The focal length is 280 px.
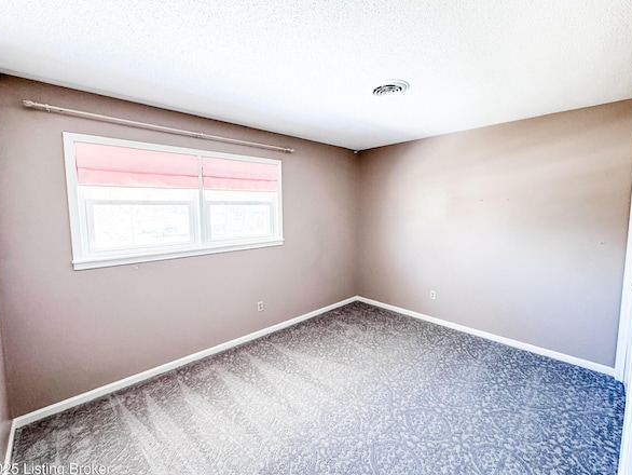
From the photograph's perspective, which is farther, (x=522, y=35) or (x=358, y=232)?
(x=358, y=232)

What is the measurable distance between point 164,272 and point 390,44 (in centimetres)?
249

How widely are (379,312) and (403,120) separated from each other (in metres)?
2.54

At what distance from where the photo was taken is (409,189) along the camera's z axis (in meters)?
3.71

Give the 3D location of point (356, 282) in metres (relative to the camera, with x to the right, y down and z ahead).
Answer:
(0.65, 0.72, 4.47)

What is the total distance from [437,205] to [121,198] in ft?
10.9

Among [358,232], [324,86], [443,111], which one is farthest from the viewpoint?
[358,232]

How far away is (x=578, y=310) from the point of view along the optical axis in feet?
8.43

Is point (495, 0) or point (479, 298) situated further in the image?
point (479, 298)

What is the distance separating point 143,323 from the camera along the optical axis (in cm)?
247

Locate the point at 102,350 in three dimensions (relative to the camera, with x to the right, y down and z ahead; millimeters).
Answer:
(-1717, 908, 2281)

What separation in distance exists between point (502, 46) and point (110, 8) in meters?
1.94

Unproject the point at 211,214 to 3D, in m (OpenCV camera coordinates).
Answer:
(-1.07, -0.24, 2.87)

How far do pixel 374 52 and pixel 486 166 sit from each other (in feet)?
7.01

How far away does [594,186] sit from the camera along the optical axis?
2419 mm

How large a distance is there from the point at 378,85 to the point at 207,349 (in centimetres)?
286

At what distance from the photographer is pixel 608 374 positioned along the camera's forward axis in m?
2.43

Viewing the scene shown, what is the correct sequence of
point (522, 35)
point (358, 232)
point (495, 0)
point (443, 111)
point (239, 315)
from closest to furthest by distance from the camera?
point (495, 0) < point (522, 35) < point (443, 111) < point (239, 315) < point (358, 232)

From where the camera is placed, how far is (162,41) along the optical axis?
57.7 inches

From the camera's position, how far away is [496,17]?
1266 mm

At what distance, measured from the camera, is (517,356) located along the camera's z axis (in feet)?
9.04

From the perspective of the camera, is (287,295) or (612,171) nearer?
(612,171)

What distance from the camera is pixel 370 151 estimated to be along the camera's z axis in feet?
13.5
